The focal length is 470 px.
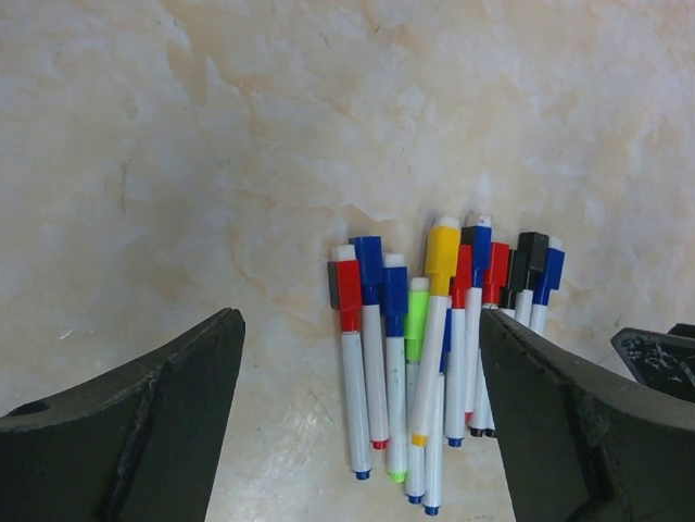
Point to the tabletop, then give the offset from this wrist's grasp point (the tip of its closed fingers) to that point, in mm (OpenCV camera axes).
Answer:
(109, 163), offset (-101, -59, 42)

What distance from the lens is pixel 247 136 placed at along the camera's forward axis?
8.41 inches

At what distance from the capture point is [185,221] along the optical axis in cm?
20.2

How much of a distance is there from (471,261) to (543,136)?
102mm

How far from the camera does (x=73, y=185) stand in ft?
0.611

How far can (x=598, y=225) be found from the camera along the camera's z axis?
30.0 centimetres

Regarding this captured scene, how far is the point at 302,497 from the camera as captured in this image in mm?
218

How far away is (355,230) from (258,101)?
75 millimetres

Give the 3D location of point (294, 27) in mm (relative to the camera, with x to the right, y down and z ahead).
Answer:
(-25, -111, 224)

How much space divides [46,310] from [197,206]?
70 mm

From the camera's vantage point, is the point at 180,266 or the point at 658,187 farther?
the point at 658,187

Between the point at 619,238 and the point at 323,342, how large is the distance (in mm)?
217

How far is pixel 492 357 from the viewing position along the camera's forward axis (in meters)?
0.134

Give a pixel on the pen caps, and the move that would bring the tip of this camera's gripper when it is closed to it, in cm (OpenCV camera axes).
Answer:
[442,259], offset (4.3, -2.0, 8.1)

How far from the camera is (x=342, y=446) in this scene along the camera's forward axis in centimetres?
22.6

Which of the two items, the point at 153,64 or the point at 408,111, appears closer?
the point at 153,64

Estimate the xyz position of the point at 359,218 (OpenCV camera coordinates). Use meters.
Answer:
(0.006, -0.021, 0.234)

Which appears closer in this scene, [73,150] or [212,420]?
[212,420]

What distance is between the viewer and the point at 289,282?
219 millimetres
